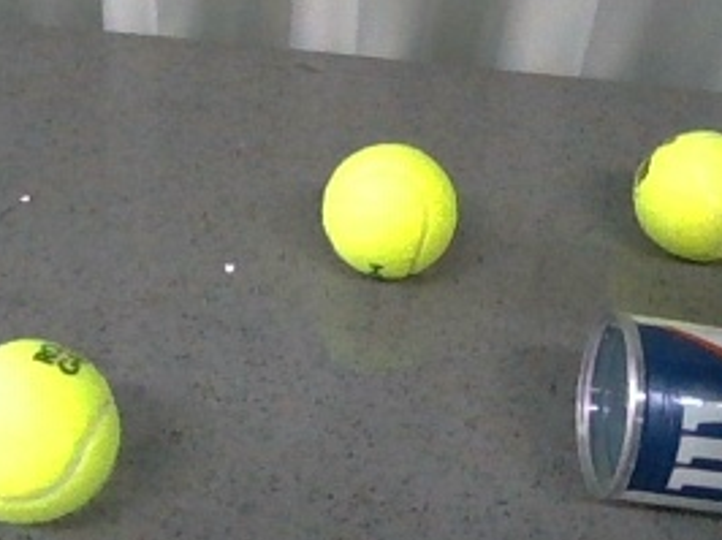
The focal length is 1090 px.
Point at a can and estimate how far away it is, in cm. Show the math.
Pixel: (685, 416)
Edges: (689, 509), (713, 326)
Span in pixels = √((713 - 689)² + (509 - 326)²) = 185 px
Real span ≈ 6.9 cm
Depth = focal length × real span / span in pixels = 1090 × 6.9 / 185 = 40.7 cm
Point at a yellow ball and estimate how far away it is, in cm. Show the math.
Pixel: (25, 424)
Edges: (28, 340), (28, 522)
Span in pixels = 522 - 340 = 182 px
Real span ≈ 6.3 cm
Depth = focal length × real span / span in pixels = 1090 × 6.3 / 182 = 37.7 cm
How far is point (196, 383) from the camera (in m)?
0.47
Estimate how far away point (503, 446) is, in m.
0.45
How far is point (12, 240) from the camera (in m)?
0.55
